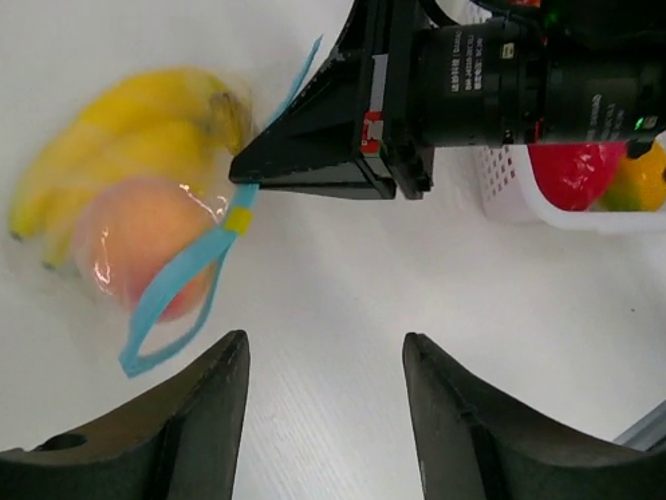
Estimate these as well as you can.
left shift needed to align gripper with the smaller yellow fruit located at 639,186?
no
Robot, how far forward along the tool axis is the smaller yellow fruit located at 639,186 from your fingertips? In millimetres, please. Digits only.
279
